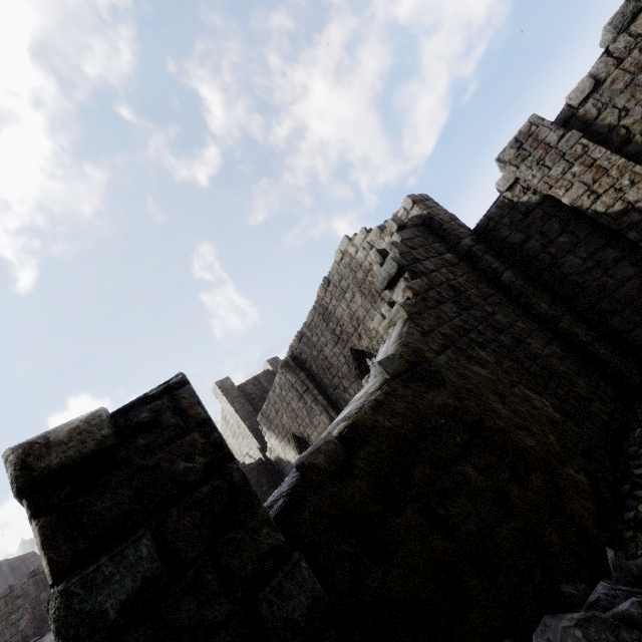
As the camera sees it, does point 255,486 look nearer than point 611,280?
No

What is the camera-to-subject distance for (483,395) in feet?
17.6

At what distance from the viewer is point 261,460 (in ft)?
74.1

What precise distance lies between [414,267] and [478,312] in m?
1.78

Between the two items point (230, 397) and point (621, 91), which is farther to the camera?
point (230, 397)

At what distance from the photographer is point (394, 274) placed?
296 inches

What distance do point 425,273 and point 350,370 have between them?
7.35m

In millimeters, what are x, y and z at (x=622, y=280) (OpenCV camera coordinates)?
(7564, -1019, 8055)

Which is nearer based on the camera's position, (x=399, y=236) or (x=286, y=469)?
(x=399, y=236)

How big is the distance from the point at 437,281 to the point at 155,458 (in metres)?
6.80

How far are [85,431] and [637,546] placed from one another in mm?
6090

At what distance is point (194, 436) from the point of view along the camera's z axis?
286 cm

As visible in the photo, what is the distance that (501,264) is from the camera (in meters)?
8.94

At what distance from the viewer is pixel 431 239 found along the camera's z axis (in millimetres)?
9102

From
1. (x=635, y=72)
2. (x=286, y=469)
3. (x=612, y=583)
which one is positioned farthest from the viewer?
(x=286, y=469)

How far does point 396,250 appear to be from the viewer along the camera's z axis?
26.0ft

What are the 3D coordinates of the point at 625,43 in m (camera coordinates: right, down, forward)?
(7.12, -6.49, 7.51)

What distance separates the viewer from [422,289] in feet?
23.2

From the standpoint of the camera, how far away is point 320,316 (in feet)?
47.5

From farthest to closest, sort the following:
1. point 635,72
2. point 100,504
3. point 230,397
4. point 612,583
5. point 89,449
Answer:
point 230,397 > point 635,72 > point 612,583 > point 89,449 > point 100,504

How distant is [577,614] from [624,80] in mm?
10760

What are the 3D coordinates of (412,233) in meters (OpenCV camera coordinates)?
(2.55, -2.44, 8.93)

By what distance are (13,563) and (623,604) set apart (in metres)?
46.2
